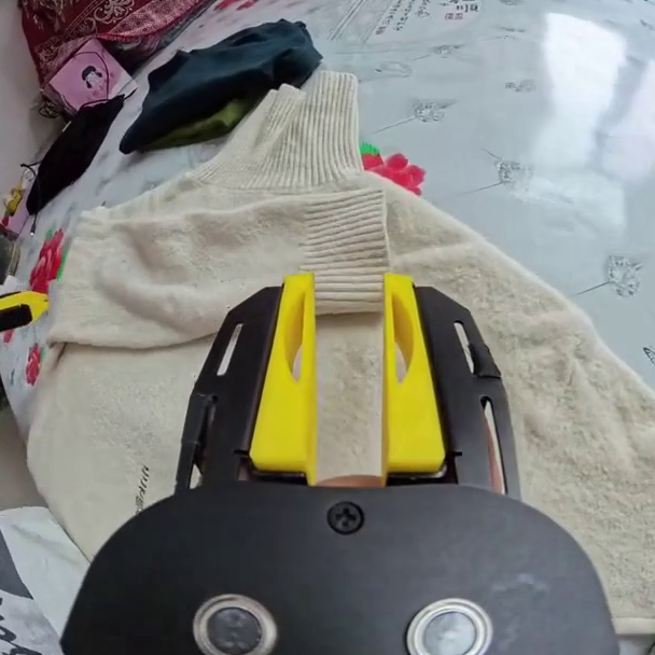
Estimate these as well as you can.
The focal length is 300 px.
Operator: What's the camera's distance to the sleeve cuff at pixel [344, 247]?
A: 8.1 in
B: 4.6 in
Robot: A
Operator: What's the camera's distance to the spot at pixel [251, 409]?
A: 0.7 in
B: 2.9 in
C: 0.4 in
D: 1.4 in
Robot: B
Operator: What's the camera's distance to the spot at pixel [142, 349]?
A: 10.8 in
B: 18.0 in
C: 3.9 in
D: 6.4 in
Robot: A
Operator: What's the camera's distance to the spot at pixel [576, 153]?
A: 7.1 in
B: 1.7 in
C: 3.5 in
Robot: A
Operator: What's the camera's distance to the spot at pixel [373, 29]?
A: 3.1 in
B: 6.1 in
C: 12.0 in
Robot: C
